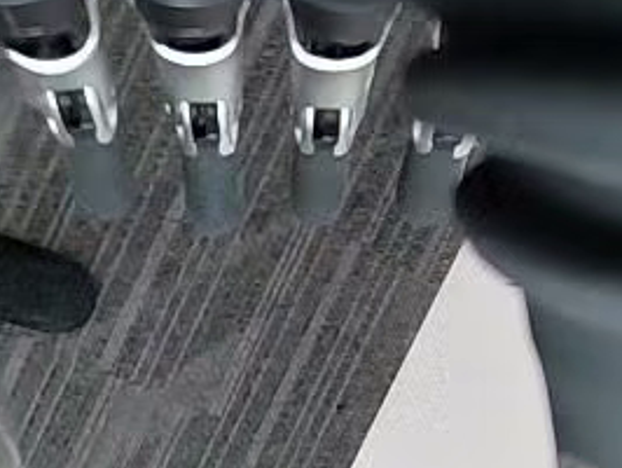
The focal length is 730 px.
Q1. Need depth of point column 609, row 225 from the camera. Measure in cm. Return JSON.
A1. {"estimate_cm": 6.5}

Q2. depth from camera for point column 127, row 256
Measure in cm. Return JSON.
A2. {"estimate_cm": 64.1}

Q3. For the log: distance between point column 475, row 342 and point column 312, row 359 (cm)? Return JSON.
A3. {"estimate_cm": 15.6}

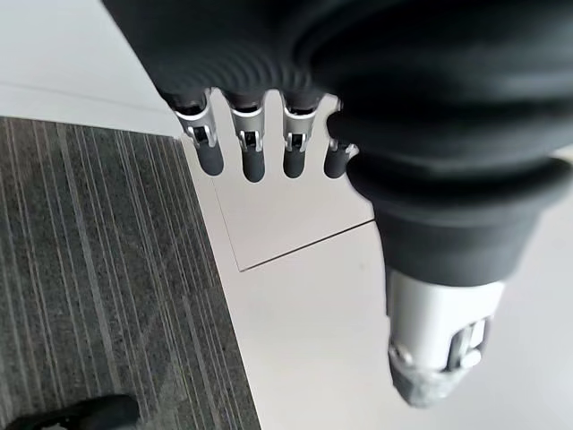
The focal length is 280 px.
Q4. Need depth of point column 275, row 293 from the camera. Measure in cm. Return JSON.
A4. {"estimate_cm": 59.7}

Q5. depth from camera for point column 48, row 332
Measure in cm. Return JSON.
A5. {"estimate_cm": 47.8}

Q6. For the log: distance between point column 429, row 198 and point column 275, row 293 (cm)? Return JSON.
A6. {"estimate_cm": 56.3}

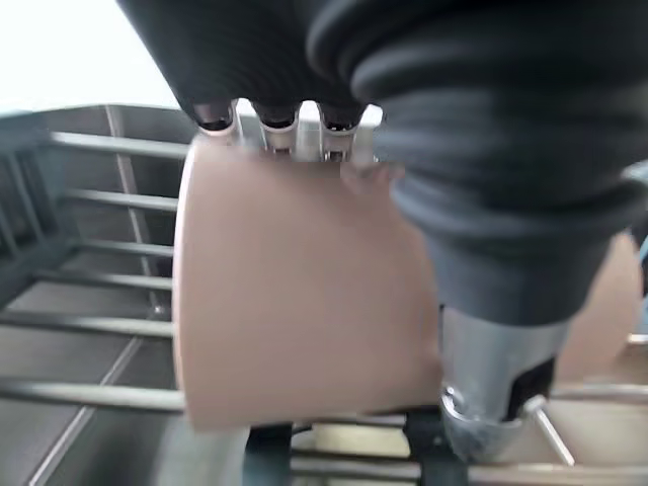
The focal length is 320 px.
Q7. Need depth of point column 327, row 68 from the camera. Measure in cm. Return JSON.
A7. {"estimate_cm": 6.2}

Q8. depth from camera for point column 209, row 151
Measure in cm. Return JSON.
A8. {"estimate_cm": 9.1}

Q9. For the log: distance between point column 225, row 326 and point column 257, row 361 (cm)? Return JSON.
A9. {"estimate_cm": 1.1}

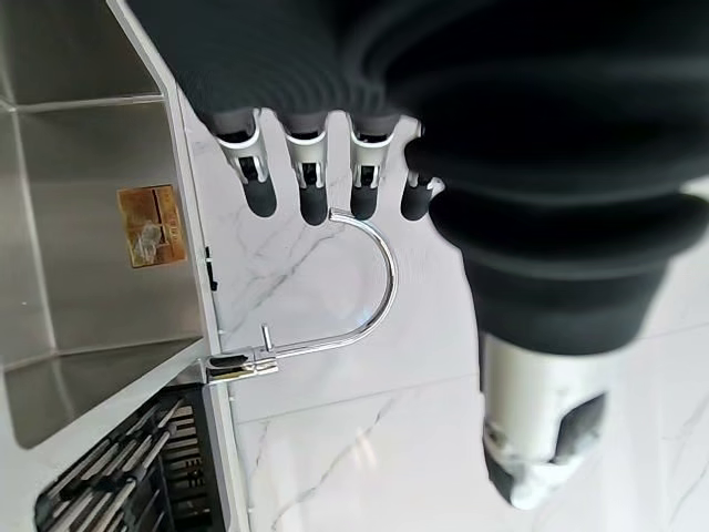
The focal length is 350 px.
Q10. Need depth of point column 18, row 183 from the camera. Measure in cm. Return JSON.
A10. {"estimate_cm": 45.1}

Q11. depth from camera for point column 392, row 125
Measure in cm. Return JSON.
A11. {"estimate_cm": 12.2}

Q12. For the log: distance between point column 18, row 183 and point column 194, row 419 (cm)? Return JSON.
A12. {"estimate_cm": 38.7}

